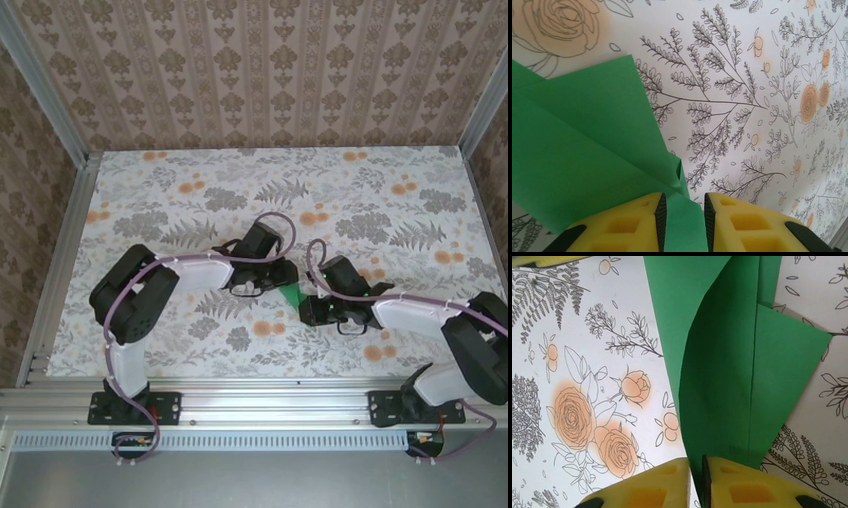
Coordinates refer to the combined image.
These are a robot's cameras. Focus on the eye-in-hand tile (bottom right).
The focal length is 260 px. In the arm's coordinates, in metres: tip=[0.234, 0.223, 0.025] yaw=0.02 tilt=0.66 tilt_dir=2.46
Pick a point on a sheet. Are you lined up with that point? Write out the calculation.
Sheet: at (725, 364)
Where the gripper would land if lowered straight down: (716, 454)
Offset right in the image ≈ 0.007 m
Offset up in the image ≈ 0.038 m
Image right, in the arm's axes = (cos(yaw), sin(yaw)) = (cos(0.02), sin(0.02)) = (1.000, 0.020)
Image up, in the arm's axes = (-sin(yaw), cos(yaw)) = (-0.020, 1.000)
Move = offset right × image right + offset up × image up = 0.007 × (1.000, 0.020) + 0.038 × (-0.020, 1.000) = (0.006, 0.038) m
Goal = tip + move = (0.234, 0.223) + (0.006, 0.038) = (0.240, 0.261) m
Length of the move = √(0.006² + 0.038²) = 0.038 m
Lined up (within 0.02 m)? 0.038 ≥ 0.02, so no
